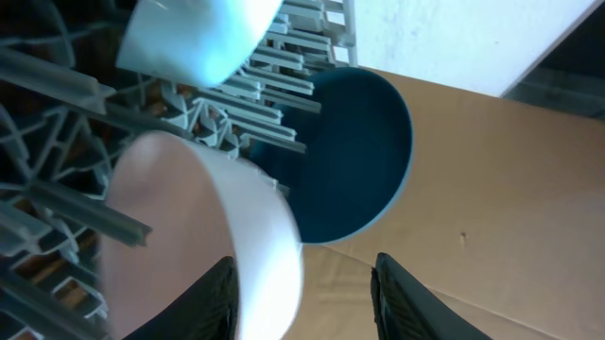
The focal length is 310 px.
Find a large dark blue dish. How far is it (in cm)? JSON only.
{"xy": [343, 178], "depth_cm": 33.7}
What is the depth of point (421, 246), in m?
0.594
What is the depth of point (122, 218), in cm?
15.2
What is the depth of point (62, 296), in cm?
22.1
